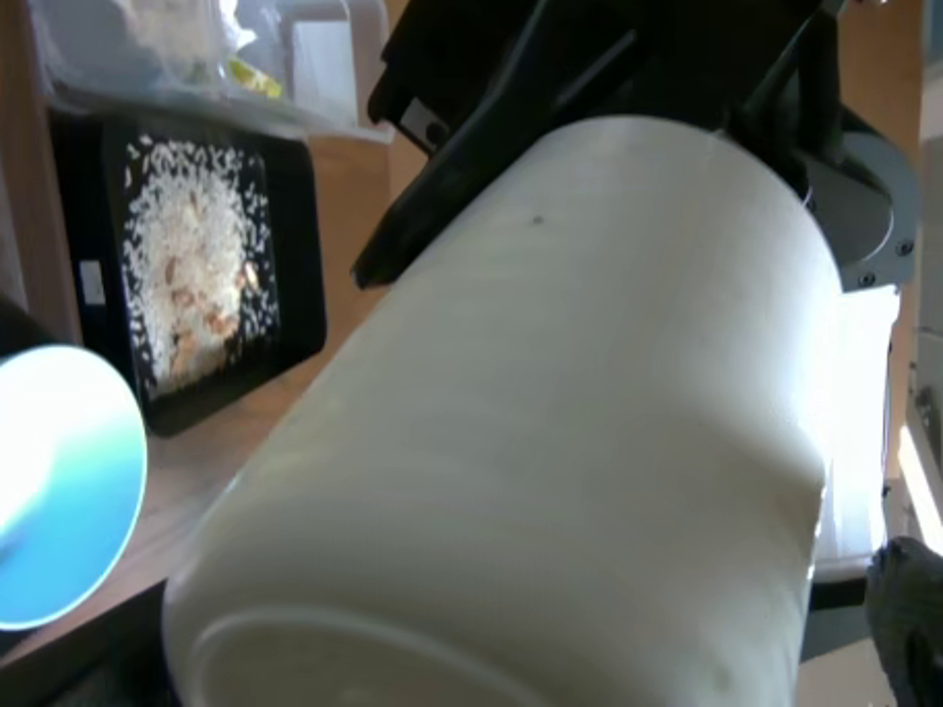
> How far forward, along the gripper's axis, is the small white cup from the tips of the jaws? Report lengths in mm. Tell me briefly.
201 mm along the approach axis.
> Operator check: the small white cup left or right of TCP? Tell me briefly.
My answer: left.
